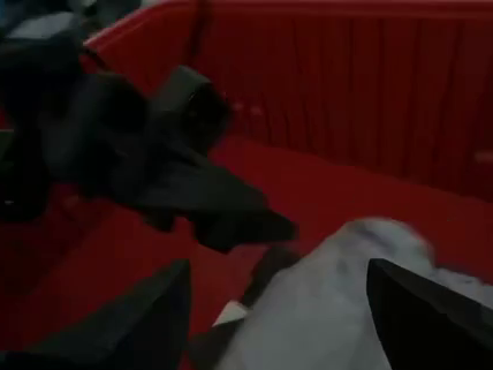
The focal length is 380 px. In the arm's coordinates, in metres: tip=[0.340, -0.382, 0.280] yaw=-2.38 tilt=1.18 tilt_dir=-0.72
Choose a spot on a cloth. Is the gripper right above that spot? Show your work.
Cloth: pixel (304, 364)
Going straight down, the gripper lands: below the picture
Error right in the picture ≈ -0.010 m
Error up in the picture ≈ 0.041 m
Picture right, in the arm's axes = (cos(yaw), sin(yaw)) = (cos(-2.38), sin(-2.38)) = (-0.724, -0.690)
Picture up, in the arm's axes = (-sin(yaw), cos(yaw)) = (0.690, -0.724)
Move = error right × picture right + error up × picture up = -0.010 × (-0.724, -0.690) + 0.041 × (0.690, -0.724) = (0.036, -0.023) m
Target = tip + move = (0.340, -0.382) + (0.036, -0.023) = (0.376, -0.405) m
Distance to move = √(0.036² + (-0.023)²) = 0.043 m
Lined up (within 0.02 m)? 0.043 ≥ 0.02, so no
